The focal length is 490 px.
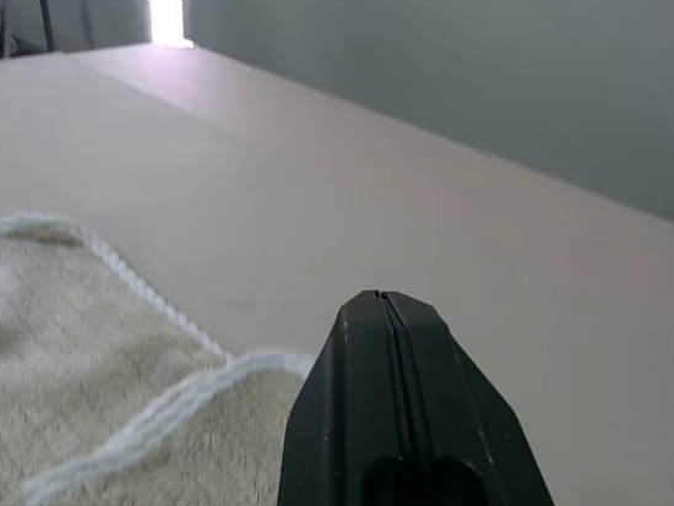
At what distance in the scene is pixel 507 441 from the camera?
2.47 inches

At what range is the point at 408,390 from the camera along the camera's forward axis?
66 millimetres

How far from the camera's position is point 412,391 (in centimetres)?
6.6

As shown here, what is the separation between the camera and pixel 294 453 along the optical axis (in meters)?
0.063

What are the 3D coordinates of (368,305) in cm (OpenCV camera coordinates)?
(0.5, 0.9, 8.4)

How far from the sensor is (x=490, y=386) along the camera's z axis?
2.79 inches

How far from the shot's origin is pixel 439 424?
62 mm

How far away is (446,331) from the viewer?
79 mm

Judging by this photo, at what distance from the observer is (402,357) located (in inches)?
2.79

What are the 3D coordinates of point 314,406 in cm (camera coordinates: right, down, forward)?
(-0.3, 2.1, 6.7)

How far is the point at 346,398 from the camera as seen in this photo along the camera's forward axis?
6.3cm
